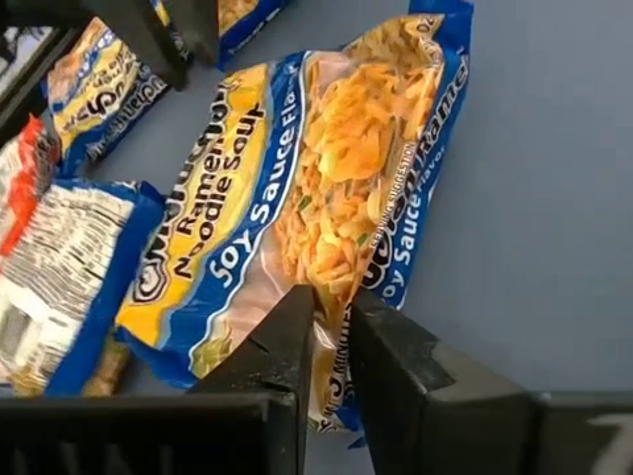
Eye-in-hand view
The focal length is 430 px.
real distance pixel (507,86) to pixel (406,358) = 10 centimeters
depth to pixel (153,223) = 17 centimeters
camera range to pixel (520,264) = 11 centimeters
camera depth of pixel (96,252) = 17 centimeters
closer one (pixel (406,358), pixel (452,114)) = pixel (406,358)
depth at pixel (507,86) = 14 centimeters
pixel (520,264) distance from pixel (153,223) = 13 centimeters
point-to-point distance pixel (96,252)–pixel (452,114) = 14 centimeters
